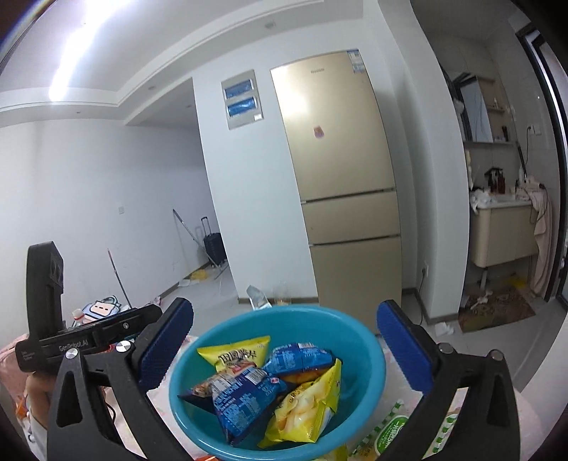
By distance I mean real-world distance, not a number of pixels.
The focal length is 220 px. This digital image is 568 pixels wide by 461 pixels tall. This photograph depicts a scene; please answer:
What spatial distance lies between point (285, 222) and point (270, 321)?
4.586ft

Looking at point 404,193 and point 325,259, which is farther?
point 404,193

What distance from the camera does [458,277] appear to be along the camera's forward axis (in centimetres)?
106.4

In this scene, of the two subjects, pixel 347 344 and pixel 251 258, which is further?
pixel 251 258

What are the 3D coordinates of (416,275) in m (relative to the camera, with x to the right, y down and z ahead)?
(1.128, 0.322, 1.583)

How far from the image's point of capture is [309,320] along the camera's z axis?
42.8cm

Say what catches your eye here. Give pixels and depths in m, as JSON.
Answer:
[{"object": "dark blue foil snack packet", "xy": [241, 397], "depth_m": 0.218}]

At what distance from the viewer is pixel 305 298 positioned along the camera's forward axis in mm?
1966

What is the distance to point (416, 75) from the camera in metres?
0.81

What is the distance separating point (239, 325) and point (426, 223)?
1.36 metres

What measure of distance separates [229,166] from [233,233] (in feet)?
2.04

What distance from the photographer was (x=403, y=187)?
4.769 ft

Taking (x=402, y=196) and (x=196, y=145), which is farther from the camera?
(x=196, y=145)

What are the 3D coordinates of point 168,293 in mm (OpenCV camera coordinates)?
(-1618, 792, 2708)

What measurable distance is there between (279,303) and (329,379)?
1.67 meters

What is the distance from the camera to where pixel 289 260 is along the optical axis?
1906mm

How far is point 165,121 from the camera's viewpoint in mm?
2606

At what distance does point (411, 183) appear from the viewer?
1422 mm
